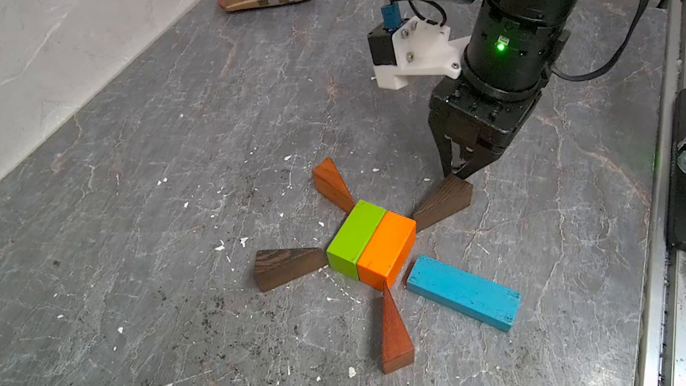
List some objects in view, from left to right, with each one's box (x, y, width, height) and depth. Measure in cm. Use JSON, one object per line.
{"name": "green block", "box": [327, 200, 60, 80], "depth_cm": 33.2}
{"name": "orange block", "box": [357, 212, 59, 78], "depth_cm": 32.2}
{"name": "blue rectangular block", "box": [407, 256, 114, 75], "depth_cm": 30.8}

